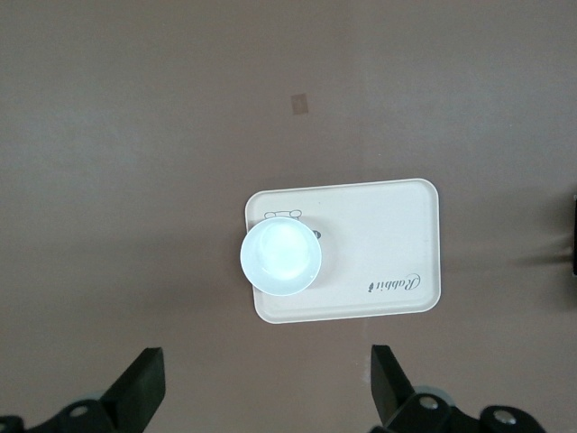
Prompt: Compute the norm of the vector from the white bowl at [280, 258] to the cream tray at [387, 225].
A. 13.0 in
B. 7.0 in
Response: B

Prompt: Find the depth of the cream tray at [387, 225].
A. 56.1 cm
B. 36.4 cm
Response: A

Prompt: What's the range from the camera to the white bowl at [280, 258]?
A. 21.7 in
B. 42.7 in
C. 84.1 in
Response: A

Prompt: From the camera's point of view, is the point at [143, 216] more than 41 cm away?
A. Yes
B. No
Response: A

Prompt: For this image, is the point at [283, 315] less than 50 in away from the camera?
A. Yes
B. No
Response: A

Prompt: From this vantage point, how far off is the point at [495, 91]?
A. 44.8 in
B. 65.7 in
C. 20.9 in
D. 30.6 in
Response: C

